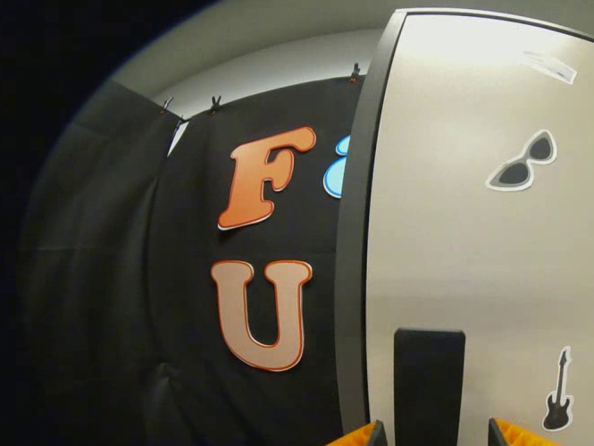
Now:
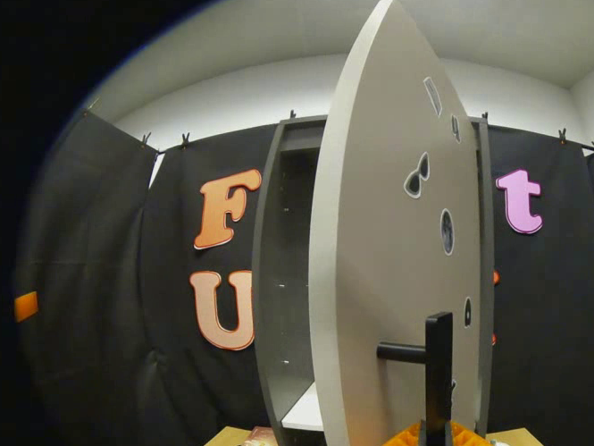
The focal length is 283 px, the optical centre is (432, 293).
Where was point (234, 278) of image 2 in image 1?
[273, 271]
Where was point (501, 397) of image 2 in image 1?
hidden
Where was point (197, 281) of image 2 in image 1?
[221, 275]
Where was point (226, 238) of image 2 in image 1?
[263, 214]
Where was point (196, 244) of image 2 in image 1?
[221, 223]
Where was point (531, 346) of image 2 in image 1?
out of view
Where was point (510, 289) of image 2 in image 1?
out of view
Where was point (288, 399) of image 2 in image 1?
out of view
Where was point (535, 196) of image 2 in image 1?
out of view
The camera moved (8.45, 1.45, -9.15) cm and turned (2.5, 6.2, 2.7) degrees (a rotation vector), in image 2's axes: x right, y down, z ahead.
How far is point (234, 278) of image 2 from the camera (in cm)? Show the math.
In image 1: (273, 271)
Lens distortion: too large to triangulate
Depth: about 51.3 cm
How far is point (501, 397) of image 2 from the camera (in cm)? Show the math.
In image 1: hidden, so can't triangulate
Depth: about 46.2 cm
